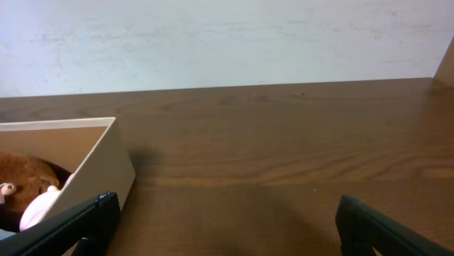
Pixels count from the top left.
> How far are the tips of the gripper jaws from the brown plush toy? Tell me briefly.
The gap is 281 mm.
